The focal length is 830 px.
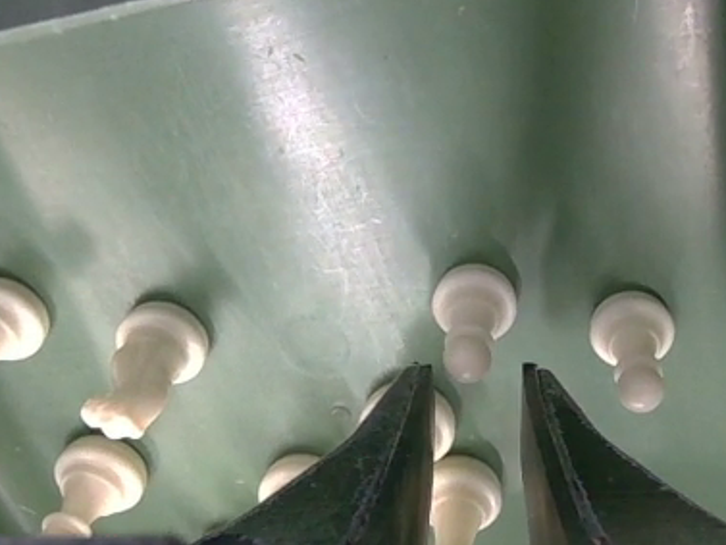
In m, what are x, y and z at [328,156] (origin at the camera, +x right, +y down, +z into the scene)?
(-0.005, -0.020, 0.149)

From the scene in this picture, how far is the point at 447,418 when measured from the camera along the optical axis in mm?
171

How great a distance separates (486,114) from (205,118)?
0.049m

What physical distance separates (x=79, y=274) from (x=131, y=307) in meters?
0.011

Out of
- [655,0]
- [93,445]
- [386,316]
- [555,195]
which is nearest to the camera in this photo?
[655,0]

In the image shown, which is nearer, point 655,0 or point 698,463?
point 655,0

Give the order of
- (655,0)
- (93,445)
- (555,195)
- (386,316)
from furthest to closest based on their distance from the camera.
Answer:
1. (93,445)
2. (386,316)
3. (555,195)
4. (655,0)

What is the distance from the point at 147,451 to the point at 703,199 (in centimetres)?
13.2

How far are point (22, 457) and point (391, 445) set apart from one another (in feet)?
0.419

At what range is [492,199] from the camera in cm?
14.7

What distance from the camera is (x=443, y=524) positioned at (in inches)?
6.70

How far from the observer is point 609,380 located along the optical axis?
162 millimetres

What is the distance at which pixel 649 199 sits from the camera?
141 mm

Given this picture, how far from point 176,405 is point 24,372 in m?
0.032

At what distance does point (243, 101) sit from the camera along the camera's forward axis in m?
0.146

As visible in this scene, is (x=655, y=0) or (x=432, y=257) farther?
(x=432, y=257)

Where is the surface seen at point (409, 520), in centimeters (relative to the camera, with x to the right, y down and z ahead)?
(0.5, 2.7, 9.1)

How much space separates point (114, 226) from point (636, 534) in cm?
12.0

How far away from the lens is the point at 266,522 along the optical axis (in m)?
0.083

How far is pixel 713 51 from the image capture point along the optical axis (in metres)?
0.126

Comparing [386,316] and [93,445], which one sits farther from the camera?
[93,445]

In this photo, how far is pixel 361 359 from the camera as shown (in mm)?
170

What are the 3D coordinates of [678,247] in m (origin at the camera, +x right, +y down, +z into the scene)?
(0.057, -0.005, 0.145)
